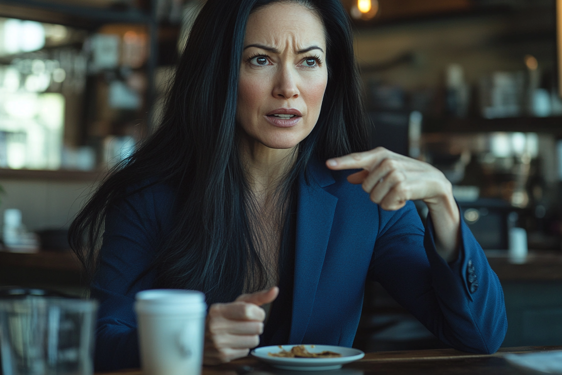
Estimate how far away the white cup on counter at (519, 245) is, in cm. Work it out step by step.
Endpoints: (518, 227), (517, 262)
True span ≈ 16.1 cm
Span in pixels = √((518 - 517)² + (262 - 227)²) = 35 px
Focal length ≈ 630 px
Distance = focal length · true span / span in pixels = 630 · 16.1 / 35 = 289.8 cm
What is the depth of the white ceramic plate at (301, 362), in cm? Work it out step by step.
Endpoints: (253, 355), (364, 355)
True span ≈ 17.4 cm
Span in pixels = 364 - 253 = 111 px
Distance = focal length · true span / span in pixels = 630 · 17.4 / 111 = 98.8 cm
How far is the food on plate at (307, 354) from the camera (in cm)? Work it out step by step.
Endpoints: (268, 352), (340, 354)
True span ≈ 11.9 cm
Span in pixels = √((340 - 268)² + (354 - 352)²) = 72 px
Distance = focal length · true span / span in pixels = 630 · 11.9 / 72 = 104.1 cm
